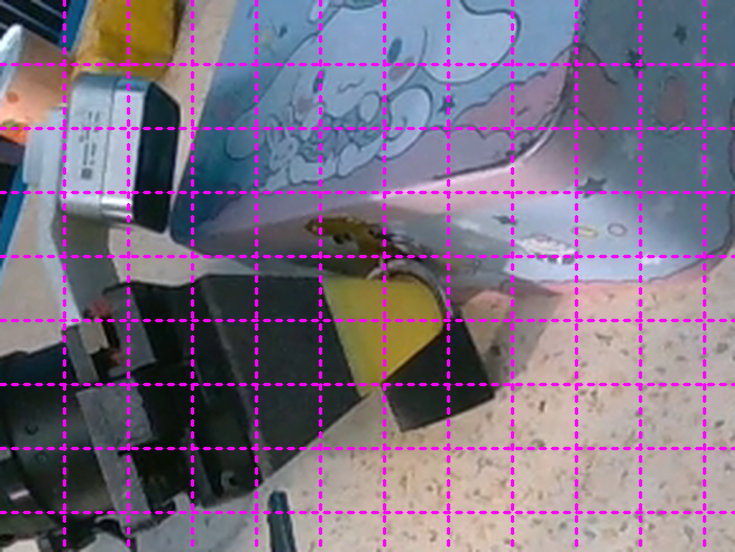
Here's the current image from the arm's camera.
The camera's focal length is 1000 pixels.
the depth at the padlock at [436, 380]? 299 mm
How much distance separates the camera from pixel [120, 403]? 259 mm
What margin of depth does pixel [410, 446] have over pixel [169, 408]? 57 mm
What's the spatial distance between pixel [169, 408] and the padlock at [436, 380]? 81 mm
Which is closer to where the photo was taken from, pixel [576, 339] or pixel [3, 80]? pixel [576, 339]
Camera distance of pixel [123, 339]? 266 mm
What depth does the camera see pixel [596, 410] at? 276 mm
